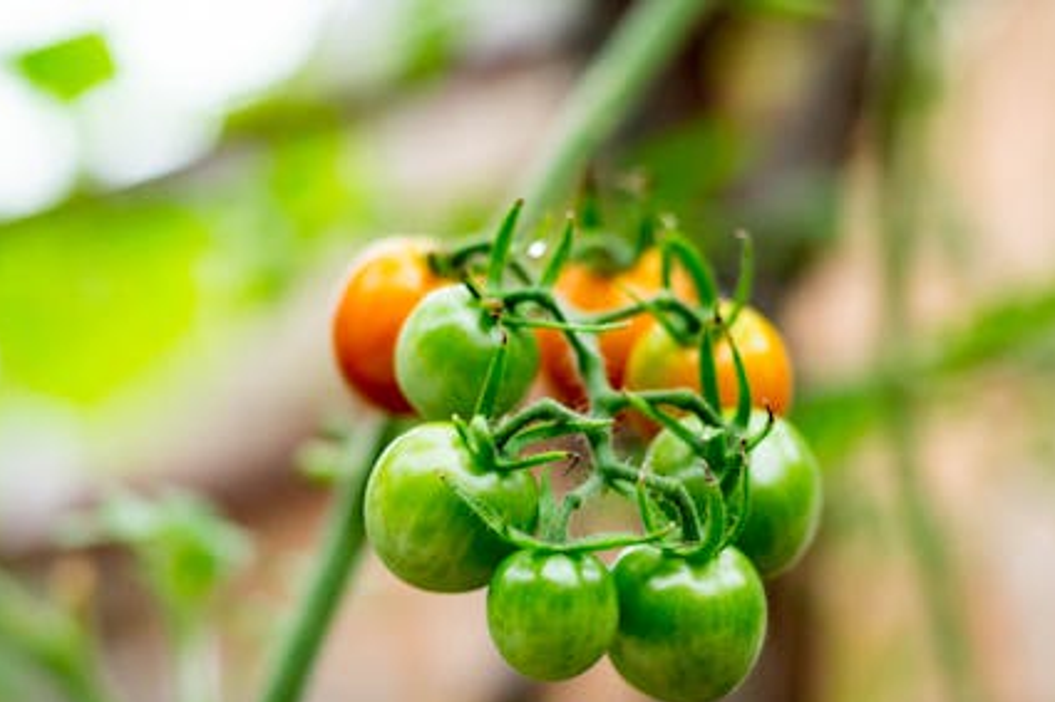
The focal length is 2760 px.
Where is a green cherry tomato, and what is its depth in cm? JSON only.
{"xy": [768, 492], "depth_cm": 44.0}
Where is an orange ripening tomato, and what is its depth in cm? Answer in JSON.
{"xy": [381, 316], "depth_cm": 47.5}
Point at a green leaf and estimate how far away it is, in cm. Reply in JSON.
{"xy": [170, 544], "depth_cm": 60.5}
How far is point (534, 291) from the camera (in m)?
0.436
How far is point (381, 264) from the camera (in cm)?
47.5
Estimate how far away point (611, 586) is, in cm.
41.7
